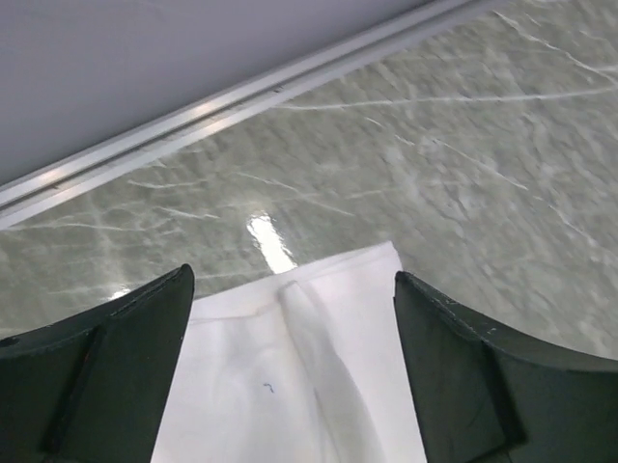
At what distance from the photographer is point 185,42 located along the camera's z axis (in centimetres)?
25.2

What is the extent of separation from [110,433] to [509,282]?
29.8cm

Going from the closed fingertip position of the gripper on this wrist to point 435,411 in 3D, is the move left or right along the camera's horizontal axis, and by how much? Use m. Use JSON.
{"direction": "right", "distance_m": 0.041}

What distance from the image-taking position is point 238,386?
25.8cm

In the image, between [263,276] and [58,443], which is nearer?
[58,443]

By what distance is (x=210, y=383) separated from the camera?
0.838ft

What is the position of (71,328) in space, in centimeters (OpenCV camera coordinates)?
(-5.4, 2.2, 8.6)

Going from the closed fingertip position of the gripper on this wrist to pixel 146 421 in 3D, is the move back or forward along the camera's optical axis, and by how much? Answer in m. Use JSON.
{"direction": "back", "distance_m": 0.041}

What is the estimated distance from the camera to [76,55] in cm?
21.8

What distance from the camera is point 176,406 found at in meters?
0.248

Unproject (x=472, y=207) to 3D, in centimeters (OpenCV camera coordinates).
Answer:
(13.5, -2.1, 30.9)

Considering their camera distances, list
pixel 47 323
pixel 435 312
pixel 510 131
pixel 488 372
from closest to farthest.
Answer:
1. pixel 488 372
2. pixel 435 312
3. pixel 47 323
4. pixel 510 131

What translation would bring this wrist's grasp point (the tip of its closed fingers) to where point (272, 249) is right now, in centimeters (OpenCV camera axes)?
(-2.0, -0.6, 13.0)

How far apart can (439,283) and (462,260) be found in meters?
0.027

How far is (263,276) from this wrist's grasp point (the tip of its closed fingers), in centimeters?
12.8

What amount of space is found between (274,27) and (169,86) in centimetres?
9.0

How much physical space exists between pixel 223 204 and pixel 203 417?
14.7 centimetres

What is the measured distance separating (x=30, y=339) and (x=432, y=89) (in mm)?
330

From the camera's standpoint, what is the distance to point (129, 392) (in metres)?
0.098

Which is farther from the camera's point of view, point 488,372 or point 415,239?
point 415,239

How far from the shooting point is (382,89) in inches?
12.43

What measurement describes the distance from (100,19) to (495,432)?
0.836ft

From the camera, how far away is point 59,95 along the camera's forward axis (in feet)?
0.776

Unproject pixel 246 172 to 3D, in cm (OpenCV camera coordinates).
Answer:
(-4.6, -4.7, 28.6)

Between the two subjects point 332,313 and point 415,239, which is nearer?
point 332,313

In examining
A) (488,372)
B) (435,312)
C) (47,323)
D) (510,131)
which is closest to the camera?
(488,372)

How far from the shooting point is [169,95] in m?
0.283
